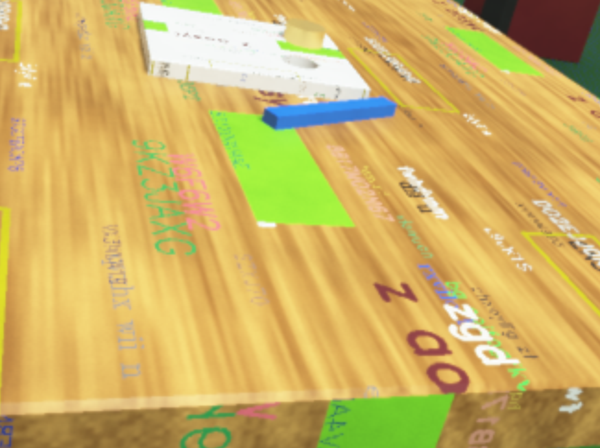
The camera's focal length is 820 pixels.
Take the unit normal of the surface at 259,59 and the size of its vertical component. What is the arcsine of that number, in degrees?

90°

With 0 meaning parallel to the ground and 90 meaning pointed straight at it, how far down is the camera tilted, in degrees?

28°

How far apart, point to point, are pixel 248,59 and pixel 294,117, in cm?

7 cm

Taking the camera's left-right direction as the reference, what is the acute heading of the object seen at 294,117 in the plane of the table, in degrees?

40°

